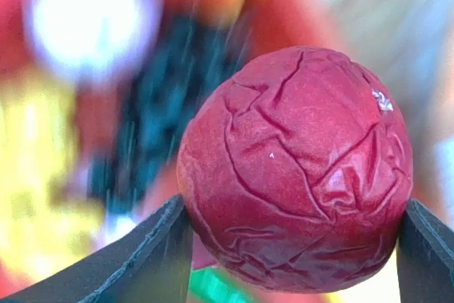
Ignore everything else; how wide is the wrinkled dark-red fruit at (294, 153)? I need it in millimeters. 58 mm
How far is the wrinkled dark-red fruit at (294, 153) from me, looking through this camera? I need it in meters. 0.12 m
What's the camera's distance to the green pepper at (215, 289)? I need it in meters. 0.37 m
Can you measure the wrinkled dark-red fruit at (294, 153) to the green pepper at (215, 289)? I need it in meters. 0.28 m
